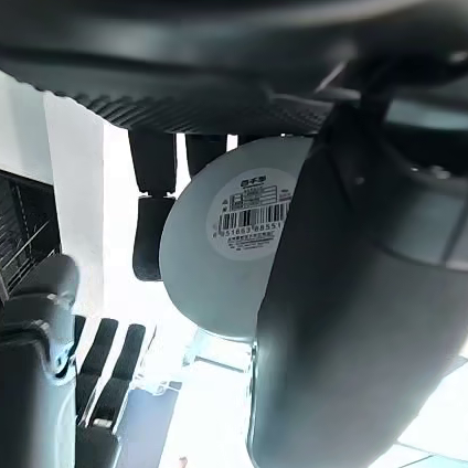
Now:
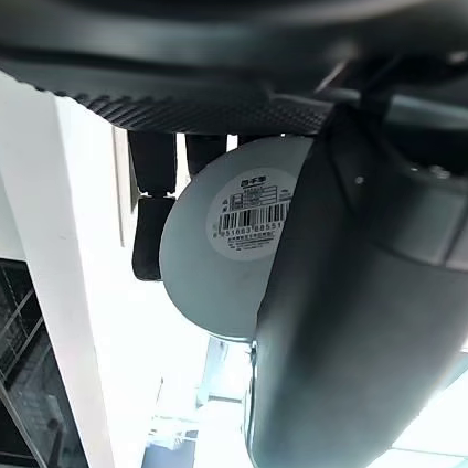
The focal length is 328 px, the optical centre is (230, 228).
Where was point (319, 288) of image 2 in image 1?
on the gripper
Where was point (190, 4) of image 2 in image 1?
on the gripper
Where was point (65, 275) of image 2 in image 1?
[87, 198]
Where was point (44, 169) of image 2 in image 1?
hidden
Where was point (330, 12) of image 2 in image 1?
on the gripper
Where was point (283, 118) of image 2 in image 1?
on the gripper
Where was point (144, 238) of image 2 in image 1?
on the gripper
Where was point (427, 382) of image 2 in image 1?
on the gripper
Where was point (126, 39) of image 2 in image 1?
on the gripper
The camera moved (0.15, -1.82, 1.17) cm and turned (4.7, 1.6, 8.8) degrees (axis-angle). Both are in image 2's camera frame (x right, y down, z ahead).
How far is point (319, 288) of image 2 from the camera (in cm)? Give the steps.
Match in image 1: it moves with the camera, so can't triangulate
Estimated depth ~ 5.3 cm
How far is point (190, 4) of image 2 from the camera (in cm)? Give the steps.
Match in image 1: it moves with the camera, so can't triangulate
Estimated depth ~ 3.9 cm
